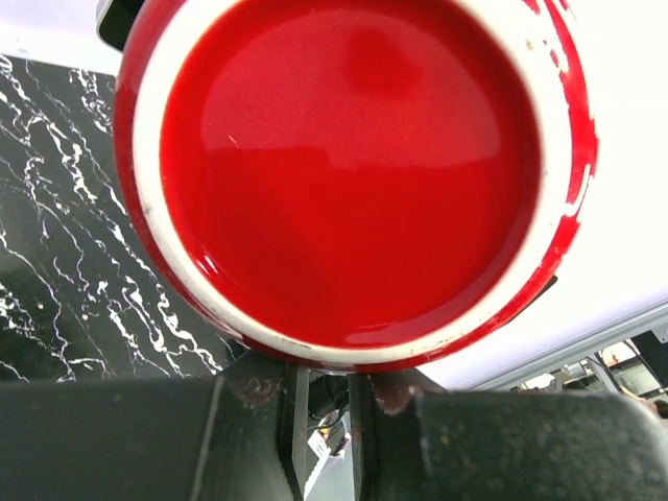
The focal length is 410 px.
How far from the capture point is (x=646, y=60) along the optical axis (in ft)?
2.203

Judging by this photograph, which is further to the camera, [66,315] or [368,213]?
[66,315]

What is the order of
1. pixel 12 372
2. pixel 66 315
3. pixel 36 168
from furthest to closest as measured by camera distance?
1. pixel 36 168
2. pixel 66 315
3. pixel 12 372

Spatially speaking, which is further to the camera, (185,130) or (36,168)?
(36,168)

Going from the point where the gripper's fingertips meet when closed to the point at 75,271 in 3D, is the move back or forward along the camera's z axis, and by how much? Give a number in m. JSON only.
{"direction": "forward", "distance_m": 0.380}

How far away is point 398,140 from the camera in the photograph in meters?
0.085

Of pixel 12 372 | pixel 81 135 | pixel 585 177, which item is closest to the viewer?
pixel 585 177

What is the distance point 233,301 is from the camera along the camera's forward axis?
0.089m

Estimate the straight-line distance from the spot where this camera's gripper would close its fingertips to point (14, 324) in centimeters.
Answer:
46.1

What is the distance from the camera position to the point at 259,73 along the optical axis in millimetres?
81

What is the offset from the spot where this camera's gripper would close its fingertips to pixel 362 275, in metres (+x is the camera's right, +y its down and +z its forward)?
(0.008, -0.015, -0.059)

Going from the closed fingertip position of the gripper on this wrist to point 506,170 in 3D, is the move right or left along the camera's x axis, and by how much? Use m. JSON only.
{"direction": "right", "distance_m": 0.036}

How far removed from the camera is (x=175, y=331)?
104 millimetres

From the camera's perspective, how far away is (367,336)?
8.8 cm

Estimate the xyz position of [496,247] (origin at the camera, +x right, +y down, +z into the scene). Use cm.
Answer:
(3.4, -0.1, 8.5)

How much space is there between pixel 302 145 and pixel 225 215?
0.88 inches

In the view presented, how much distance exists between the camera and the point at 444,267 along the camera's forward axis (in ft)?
0.288

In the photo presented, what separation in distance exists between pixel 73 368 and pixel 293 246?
49.3 cm

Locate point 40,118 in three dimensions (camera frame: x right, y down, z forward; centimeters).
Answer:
(-45.6, -21.0, 62.1)

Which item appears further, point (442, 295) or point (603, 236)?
point (603, 236)

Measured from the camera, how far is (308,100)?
0.274ft

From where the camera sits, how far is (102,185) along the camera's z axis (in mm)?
643

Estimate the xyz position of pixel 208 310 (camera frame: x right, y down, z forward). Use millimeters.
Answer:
(-28, 12, 90)

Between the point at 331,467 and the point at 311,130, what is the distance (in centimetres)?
71.0

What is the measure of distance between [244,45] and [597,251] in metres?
0.871

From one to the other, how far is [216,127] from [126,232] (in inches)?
24.46

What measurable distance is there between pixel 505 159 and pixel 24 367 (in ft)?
1.714
